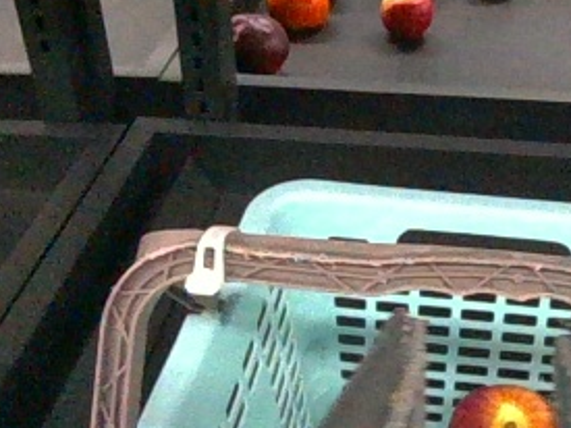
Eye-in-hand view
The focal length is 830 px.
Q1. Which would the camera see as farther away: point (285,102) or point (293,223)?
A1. Point (285,102).

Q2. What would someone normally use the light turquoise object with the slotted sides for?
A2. It is normally used for holding and carrying things such as groceries.

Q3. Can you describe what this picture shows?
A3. A turquoise plastic basket with a brownish handle holds a red and yellow fruit, with more fruit on a dark surface behind it and blurry gripper fingers in front.

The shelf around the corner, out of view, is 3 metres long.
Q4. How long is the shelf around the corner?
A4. 3 metres

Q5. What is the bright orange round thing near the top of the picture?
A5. A piece of fruit, perhaps an orange

